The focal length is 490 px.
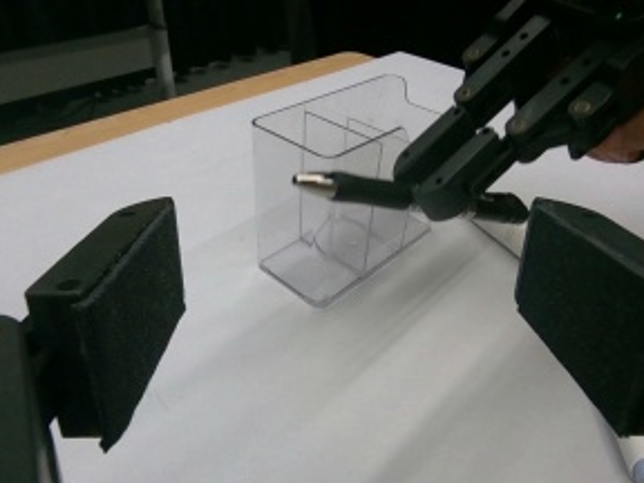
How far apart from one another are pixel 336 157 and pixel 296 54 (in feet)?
4.951

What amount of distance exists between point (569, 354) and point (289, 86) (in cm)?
55.2

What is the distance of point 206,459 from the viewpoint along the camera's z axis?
0.216m

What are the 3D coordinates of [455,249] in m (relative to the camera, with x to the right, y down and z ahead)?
(0.096, 0.006, 0.352)

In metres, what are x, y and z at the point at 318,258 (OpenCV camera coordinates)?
(-0.002, 0.010, 0.276)

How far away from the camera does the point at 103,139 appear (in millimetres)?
499

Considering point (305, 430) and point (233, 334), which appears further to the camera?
point (233, 334)

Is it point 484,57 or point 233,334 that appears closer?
point 484,57

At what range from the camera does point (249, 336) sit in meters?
0.277

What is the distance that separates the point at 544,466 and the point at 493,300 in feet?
0.360

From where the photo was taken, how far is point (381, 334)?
0.926ft

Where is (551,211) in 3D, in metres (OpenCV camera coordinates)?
(0.048, -0.006, 0.103)

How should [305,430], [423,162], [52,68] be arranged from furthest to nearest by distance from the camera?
[52,68]
[305,430]
[423,162]

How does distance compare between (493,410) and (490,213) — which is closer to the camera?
(490,213)

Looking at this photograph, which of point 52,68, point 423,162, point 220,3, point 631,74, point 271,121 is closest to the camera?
point 631,74

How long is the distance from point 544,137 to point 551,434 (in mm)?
145

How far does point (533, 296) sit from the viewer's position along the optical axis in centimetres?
10.9

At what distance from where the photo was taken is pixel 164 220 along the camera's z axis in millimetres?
96

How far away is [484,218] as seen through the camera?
8.52 inches

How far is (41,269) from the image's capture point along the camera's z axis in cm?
31.3

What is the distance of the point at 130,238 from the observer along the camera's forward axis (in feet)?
0.278

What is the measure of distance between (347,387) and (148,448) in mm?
100

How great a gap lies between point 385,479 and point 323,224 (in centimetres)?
12.7
